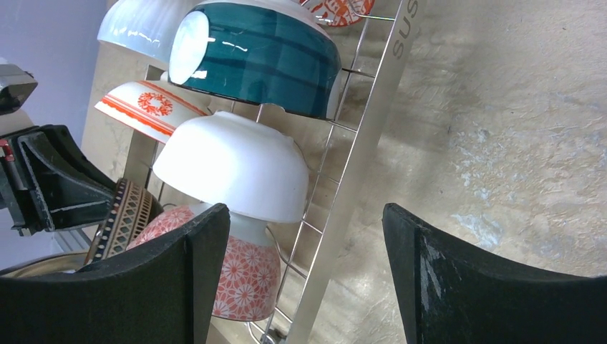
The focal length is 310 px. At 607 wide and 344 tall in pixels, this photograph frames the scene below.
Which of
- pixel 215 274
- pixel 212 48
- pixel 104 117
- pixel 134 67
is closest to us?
pixel 215 274

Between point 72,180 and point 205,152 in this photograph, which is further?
point 72,180

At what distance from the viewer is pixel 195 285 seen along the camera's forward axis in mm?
105

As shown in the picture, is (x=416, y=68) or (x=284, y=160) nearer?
(x=284, y=160)

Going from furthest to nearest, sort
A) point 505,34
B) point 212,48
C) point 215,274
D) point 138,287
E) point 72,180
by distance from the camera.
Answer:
point 72,180, point 505,34, point 212,48, point 215,274, point 138,287

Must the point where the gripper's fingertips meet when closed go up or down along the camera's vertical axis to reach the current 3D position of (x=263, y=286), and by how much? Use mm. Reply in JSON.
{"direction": "down", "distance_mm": 57}

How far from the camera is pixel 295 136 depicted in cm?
30.9

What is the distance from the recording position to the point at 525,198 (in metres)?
0.20

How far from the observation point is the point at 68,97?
2.141ft

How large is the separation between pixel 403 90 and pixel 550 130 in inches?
4.01

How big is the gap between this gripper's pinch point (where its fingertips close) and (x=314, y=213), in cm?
14.2

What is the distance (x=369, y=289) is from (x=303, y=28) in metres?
0.20

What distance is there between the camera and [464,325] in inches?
2.87

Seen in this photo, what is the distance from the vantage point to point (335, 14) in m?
0.24

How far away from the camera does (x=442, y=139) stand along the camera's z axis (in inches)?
8.94

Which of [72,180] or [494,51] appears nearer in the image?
[494,51]

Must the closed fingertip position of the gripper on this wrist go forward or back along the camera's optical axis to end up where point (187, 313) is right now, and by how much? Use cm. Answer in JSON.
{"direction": "back", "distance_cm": 5.1}

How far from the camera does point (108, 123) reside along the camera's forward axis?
582 millimetres

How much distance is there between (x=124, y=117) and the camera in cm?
24.3

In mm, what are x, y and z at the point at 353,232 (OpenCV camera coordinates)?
(38, 47, 265)

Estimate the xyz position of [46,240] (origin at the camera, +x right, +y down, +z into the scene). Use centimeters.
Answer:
(-61.0, 14.6, 71.3)

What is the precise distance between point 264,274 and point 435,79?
0.617 ft

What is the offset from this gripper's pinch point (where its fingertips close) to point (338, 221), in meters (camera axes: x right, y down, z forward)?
(0.021, 0.013, 0.051)

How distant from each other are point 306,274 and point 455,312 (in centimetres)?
22.7

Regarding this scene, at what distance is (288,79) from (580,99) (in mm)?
173

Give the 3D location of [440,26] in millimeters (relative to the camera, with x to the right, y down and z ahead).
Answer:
(99, -113, 232)

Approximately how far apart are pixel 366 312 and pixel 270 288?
0.09 metres
